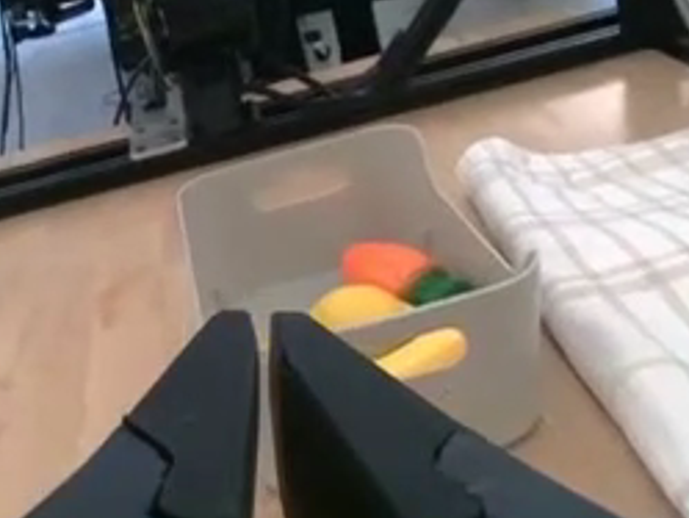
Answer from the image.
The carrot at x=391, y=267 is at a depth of 47.0 centimetres.
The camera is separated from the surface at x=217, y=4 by 69.0 centimetres.
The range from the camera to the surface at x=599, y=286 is 44.6 centimetres.
